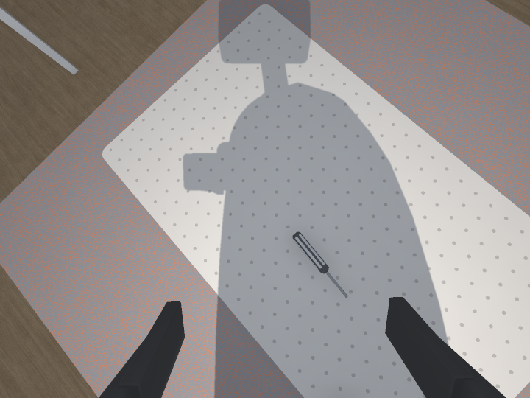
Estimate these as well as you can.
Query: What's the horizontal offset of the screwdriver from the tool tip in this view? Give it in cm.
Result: 6.3 cm to the right.
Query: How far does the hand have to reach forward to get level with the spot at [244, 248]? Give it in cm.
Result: 23.8 cm.
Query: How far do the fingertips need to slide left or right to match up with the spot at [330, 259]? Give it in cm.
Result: 9.0 cm to the right.
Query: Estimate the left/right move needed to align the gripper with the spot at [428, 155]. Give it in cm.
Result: 24.2 cm to the right.
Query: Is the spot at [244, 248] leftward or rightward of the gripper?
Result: Left.
